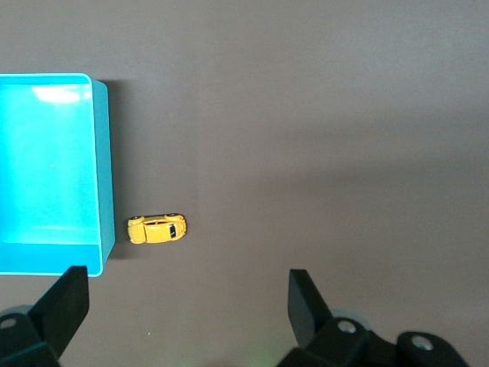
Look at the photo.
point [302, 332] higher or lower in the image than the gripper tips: lower
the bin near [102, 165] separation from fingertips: 42.3 cm
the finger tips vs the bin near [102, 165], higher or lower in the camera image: lower
